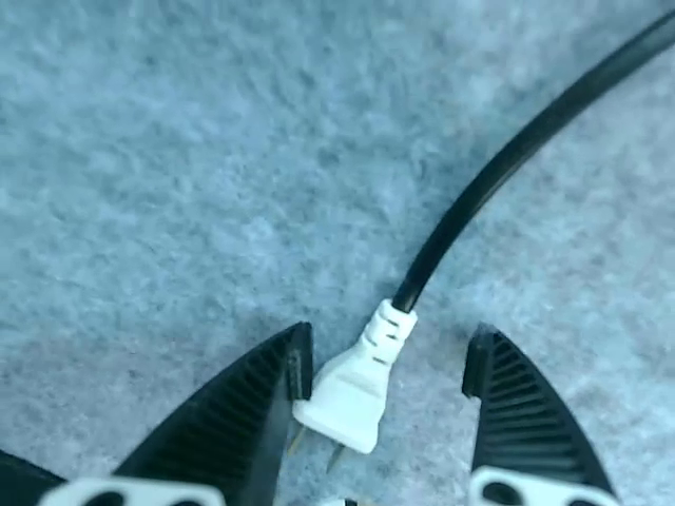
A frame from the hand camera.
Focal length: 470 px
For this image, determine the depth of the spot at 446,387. The camera is 0.131m from the spot at 446,387.
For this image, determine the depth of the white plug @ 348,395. The camera is 0.120m from the white plug @ 348,395.
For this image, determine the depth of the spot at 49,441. The camera is 0.140m from the spot at 49,441.
